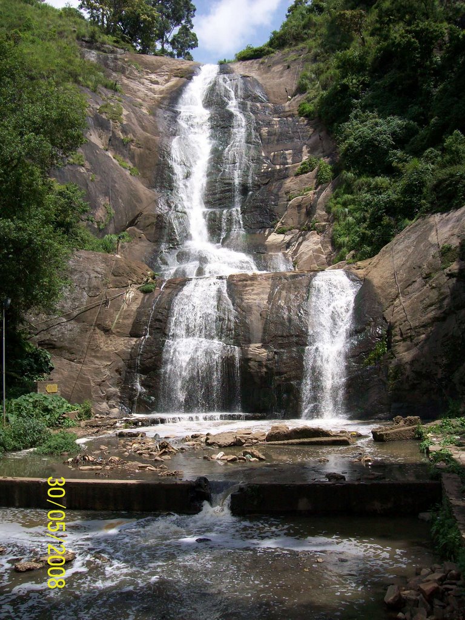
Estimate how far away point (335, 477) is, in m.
7.641
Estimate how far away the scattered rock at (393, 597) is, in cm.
444.5
